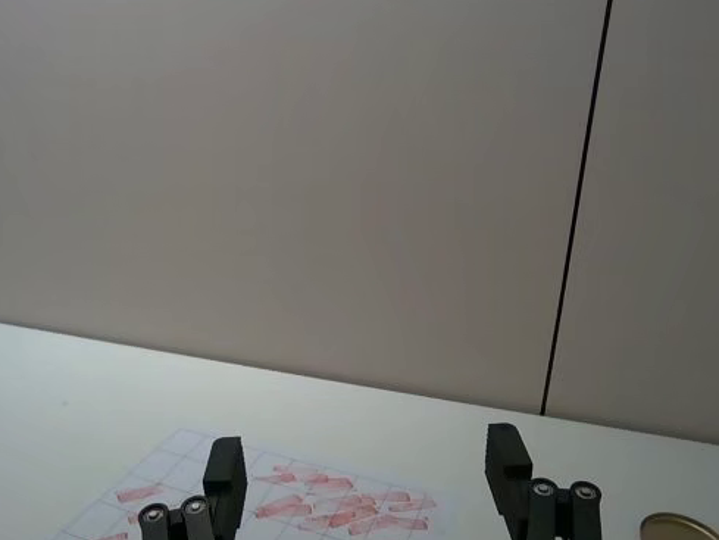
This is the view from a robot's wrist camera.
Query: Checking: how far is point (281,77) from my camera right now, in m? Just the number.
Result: 0.593
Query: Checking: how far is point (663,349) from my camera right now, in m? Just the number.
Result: 0.572
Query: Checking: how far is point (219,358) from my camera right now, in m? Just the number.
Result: 0.729
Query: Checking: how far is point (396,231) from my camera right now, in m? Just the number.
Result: 0.612
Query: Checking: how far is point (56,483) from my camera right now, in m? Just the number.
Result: 0.506
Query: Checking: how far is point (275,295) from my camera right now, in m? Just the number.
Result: 0.677
